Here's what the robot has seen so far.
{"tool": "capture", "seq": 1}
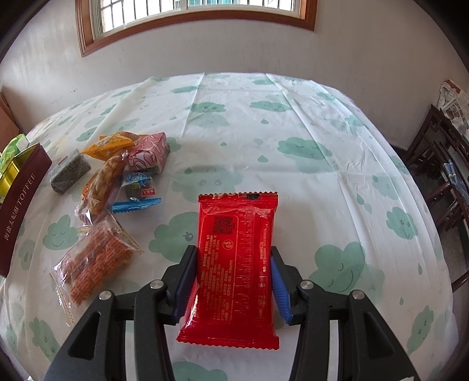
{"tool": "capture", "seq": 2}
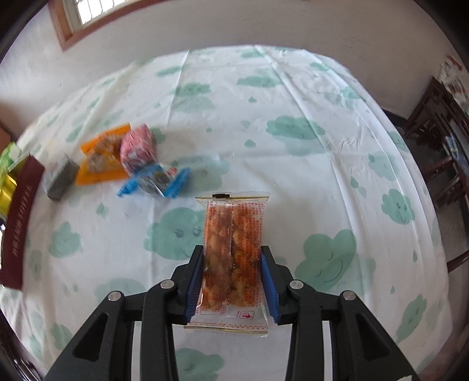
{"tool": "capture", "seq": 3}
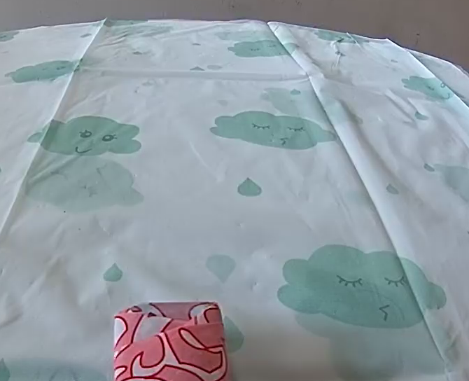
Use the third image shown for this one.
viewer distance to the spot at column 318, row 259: 17.5 centimeters
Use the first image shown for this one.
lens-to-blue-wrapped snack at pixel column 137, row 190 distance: 14.0 centimeters
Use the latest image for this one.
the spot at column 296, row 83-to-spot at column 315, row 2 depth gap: 70.7 centimeters
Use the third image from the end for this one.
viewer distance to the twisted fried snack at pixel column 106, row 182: 13.0 centimeters
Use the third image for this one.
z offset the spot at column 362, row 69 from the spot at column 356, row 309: 21.2 centimeters
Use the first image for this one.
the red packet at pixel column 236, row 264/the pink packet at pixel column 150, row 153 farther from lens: the pink packet
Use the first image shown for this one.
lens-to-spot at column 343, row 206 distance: 15.3 centimeters
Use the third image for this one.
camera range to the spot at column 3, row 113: 25.8 centimeters
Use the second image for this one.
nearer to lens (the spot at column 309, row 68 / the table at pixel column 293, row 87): the table at pixel column 293, row 87
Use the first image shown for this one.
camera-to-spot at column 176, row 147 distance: 19.8 centimeters
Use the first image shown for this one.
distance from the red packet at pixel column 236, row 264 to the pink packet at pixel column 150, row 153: 12.3 centimeters
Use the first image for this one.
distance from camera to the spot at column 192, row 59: 80.9 centimeters
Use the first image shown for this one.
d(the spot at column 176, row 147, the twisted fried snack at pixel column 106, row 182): 9.5 centimeters
